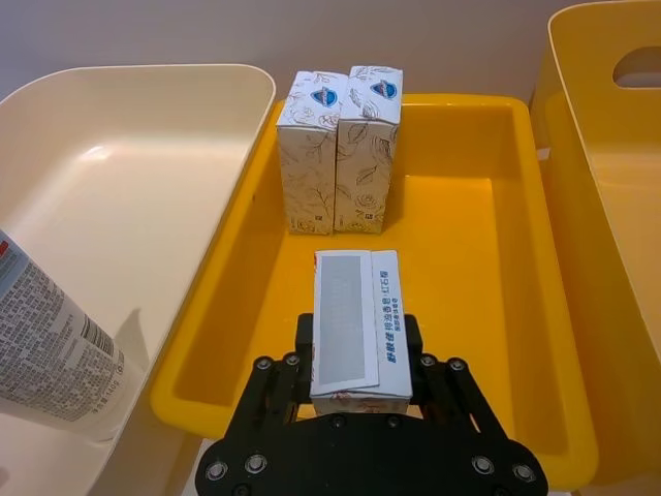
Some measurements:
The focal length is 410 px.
Operator: Along the camera's viewing axis, how much farther is the surface at (255, 42) than the surface at (239, 382) (m)?
Robot: 0.081
Operator: Let me know the depth of the surface at (359, 430). Report lengths in m.
Robot: 0.119
Operator: From this vantage point, how far off is the surface at (598, 401) (m)?
Robot: 0.154
Operator: distance from camera to the surface at (240, 50) (m)?
Robot: 0.330
Operator: From where the camera sits, does the surface at (95, 90) lie nearer than the surface at (355, 83)? Answer yes or no.
Robot: No.
Operator: how far is it the surface at (598, 401) to the surface at (240, 50)
Report lengths in m.
Robot: 0.333
Operator: Any idea how far the surface at (255, 42) is from the surface at (95, 90) (m)?
Robot: 0.166
